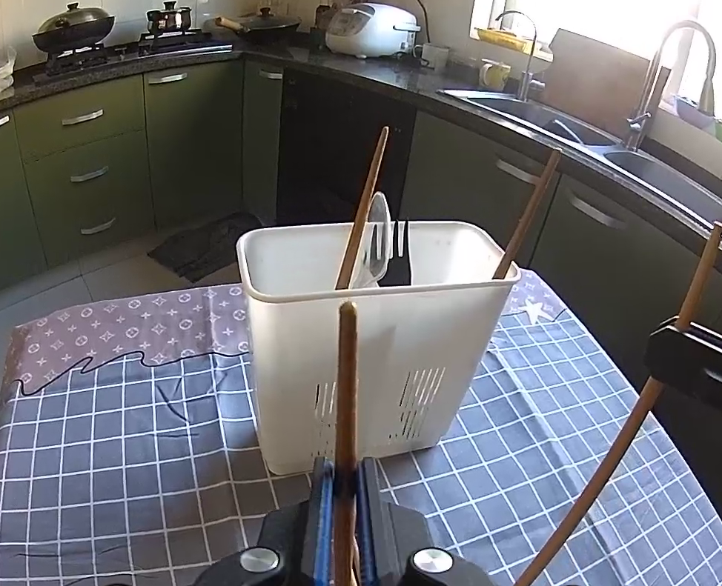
[request] dist the spot at pixel x=233, y=265 to the spot at pixel x=293, y=222 in m?
[reply] 0.29 m.
[request] What's the z-distance of the spot at pixel x=514, y=295 from the camera in m?
[reply] 0.51 m.
[request] Camera distance of the spot at pixel x=416, y=212 in m?
[reply] 1.18 m.
